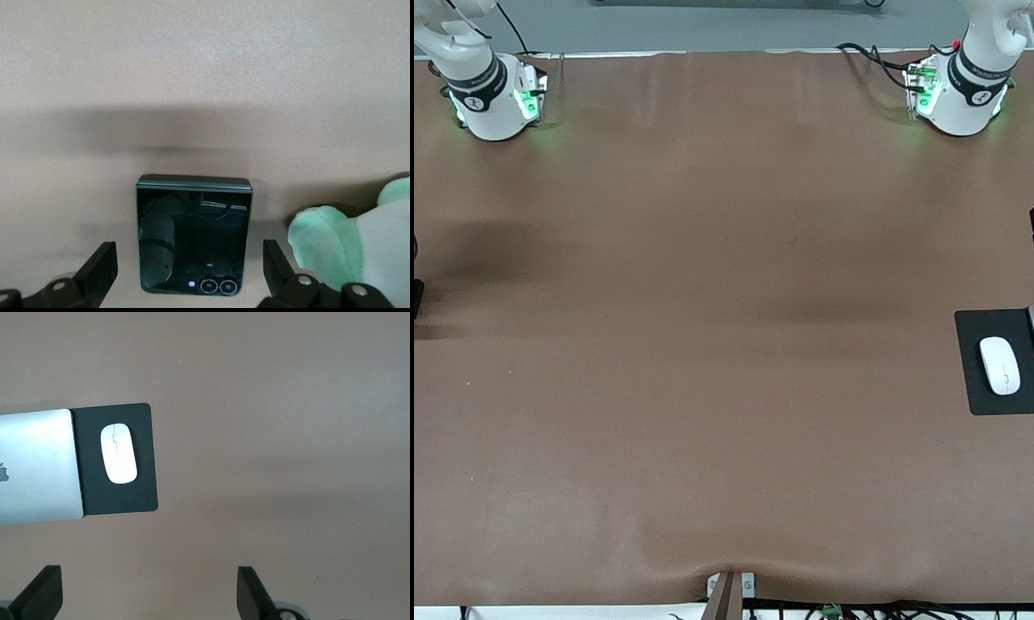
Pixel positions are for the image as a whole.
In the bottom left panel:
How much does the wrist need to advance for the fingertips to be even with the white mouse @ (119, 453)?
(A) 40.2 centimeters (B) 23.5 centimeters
A
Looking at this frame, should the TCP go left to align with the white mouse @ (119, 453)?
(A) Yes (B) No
A
